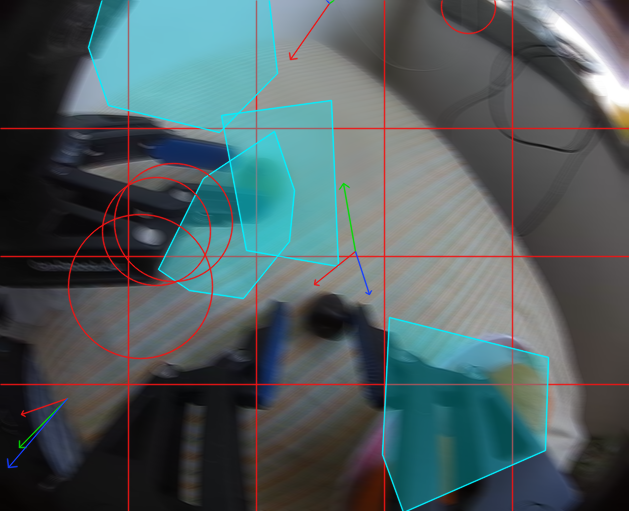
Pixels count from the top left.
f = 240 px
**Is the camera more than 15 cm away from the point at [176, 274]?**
No

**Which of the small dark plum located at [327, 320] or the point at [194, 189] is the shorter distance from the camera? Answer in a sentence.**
The point at [194, 189] is closer to the camera.

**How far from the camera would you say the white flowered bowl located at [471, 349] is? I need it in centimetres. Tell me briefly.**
10.2 cm, roughly.

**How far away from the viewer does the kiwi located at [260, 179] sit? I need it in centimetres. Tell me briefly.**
About 12.9 cm from the camera.

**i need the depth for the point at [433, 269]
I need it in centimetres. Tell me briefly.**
Somewhere near 15.1 cm.

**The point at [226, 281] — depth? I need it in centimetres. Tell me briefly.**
12.7 cm from the camera.

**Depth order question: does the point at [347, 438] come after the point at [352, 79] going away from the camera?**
No

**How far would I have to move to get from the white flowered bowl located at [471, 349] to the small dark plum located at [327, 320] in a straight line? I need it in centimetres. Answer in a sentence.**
That's roughly 8.2 cm.

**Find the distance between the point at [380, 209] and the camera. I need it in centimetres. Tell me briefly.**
Around 16.0 cm.

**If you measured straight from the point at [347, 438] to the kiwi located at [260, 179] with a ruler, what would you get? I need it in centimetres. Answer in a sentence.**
My estimate is 15.4 cm.

